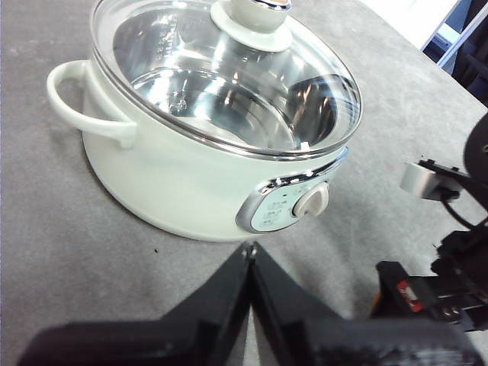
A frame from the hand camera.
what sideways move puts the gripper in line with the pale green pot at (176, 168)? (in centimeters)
Left: 5.2 cm.

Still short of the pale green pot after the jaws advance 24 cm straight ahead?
No.

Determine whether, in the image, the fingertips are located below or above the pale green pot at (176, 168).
Below.

